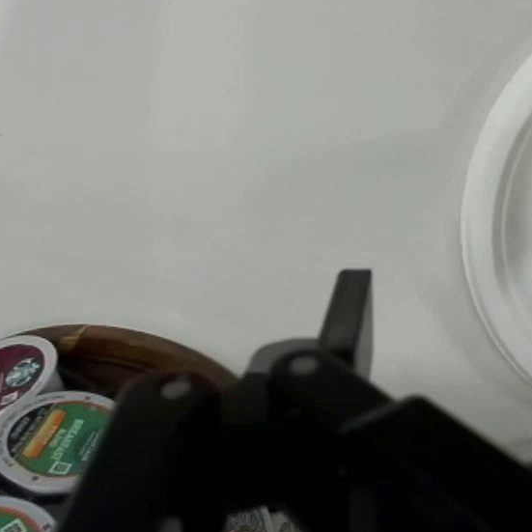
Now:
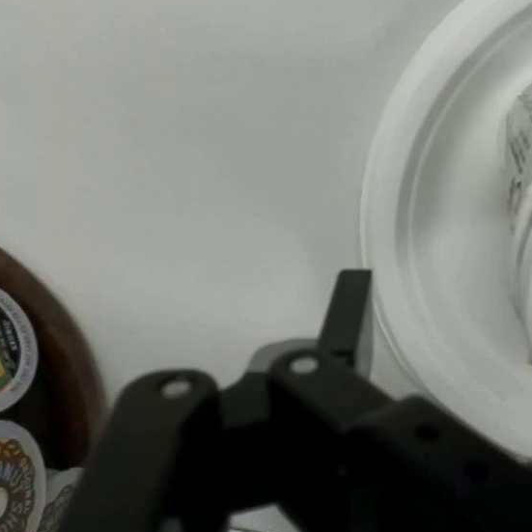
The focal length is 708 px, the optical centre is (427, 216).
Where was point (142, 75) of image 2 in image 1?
[271, 192]
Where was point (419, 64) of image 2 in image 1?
[486, 135]
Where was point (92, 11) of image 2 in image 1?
[224, 152]
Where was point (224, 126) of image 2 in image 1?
[341, 216]
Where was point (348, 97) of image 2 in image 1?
[433, 171]
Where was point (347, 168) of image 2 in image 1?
[444, 227]
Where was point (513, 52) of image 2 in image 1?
out of view
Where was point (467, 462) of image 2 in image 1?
on the gripper
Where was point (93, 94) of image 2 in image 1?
[237, 215]
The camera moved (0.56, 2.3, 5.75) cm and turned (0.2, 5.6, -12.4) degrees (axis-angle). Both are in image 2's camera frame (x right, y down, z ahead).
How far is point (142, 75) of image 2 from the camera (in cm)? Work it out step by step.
Match in image 1: (271, 192)
Lens distortion: small
Corrected for the turn = (271, 192) rotated by (-0.2, -5.6, 12.4) degrees = (206, 152)
Shift in y = 152 − 75 = 77 px
Pixels from centre = 152 − 216 = -64 px
Depth = (focal length × move down − pixels from centre × move ahead) / shift = (708 × 2.3 − (-64) × 5.75) / 77 = (1628.4 − (-368)) / 77 = 1996.4 / 77 = 25.9 cm
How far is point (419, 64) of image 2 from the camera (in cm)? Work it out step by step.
Match in image 1: (486, 135)
Lens distortion: small
Corrected for the turn = (486, 135) rotated by (-0.2, -5.6, 12.4) degrees = (433, 145)
Shift in y = 145 − 64 = 81 px
Pixels from centre = 145 − 216 = -71 px
Depth = (focal length × move down − pixels from centre × move ahead) / shift = (708 × 2.3 − (-71) × 5.75) / 81 = (1628.4 − (-408.25)) / 81 = 2036.65 / 81 = 25.1 cm
